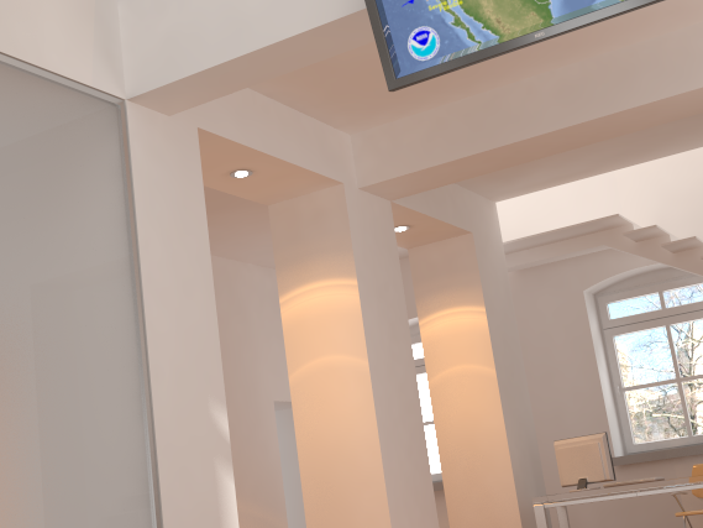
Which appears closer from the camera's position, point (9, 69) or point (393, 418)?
point (9, 69)

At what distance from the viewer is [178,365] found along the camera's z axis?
216 inches

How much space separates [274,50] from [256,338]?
6.05 meters

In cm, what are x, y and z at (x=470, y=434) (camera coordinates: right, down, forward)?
(99, 142, 922)

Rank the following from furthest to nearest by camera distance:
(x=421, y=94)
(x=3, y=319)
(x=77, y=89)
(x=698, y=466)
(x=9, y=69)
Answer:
(x=698, y=466) > (x=421, y=94) > (x=77, y=89) > (x=9, y=69) > (x=3, y=319)

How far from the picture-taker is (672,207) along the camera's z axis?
10556mm

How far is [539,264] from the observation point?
1061 centimetres

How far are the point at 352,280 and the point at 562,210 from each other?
432cm

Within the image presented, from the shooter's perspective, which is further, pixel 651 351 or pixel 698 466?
pixel 651 351

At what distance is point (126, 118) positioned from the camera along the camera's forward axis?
18.2 ft

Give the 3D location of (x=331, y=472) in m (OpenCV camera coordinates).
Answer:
(-0.13, 1.38, 7.28)

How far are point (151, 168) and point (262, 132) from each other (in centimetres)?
122

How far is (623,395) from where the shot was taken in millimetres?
10893

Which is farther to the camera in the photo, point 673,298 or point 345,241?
point 673,298

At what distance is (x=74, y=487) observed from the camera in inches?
185

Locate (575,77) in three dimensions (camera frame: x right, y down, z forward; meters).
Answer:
(1.43, -1.19, 7.00)

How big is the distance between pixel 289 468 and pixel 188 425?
21.6ft

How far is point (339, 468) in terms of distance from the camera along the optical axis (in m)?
7.26

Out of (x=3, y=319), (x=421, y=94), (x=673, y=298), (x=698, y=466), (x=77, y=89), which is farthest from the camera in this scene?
(x=673, y=298)

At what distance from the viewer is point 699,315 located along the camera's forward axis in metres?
10.6

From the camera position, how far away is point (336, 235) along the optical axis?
7.49 m

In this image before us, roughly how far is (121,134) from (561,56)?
9.52ft

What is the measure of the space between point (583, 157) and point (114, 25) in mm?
4704
